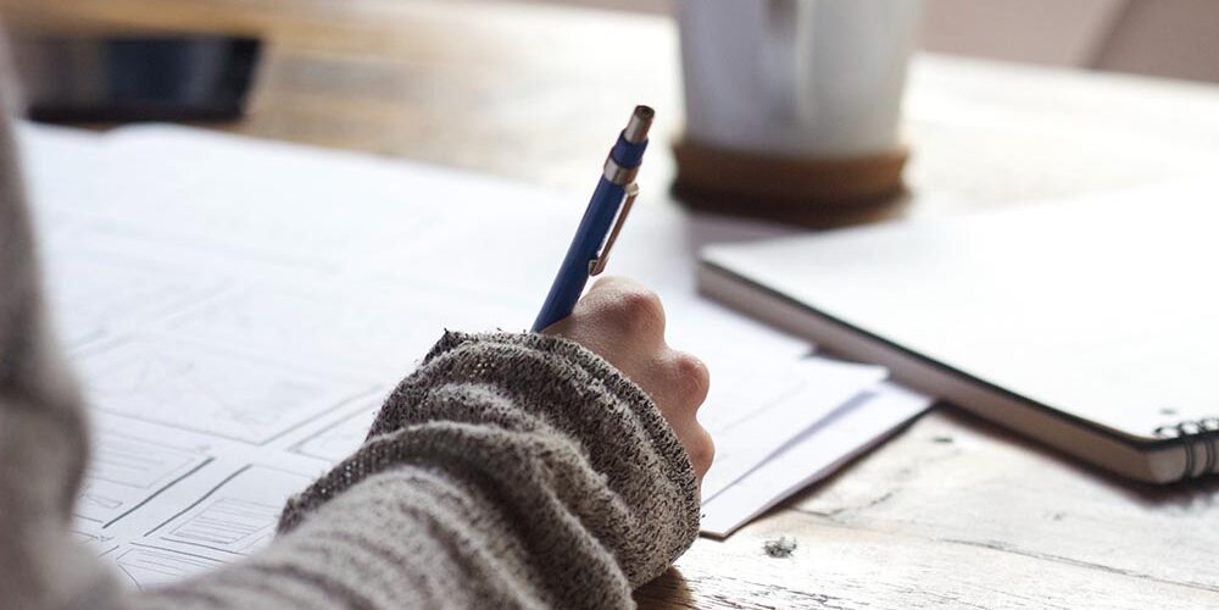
estimated depth of the spot at (224, 371): 76.9cm.
more distant of the spot at (878, 132) / the pen barrel: The spot at (878, 132).
further back: the blue pen or the white paper at pixel (326, 321): The white paper.
d(the blue pen at pixel (599, 221), the spot at (224, 371)): 19.2cm.
depth excess of the spot at (722, 155) over the gray knit cuff at pixel (577, 427): 44.1cm.
real distance the gray knit cuff at pixel (577, 427) to the silver pen clip at pixel (614, 232): 8.9cm.
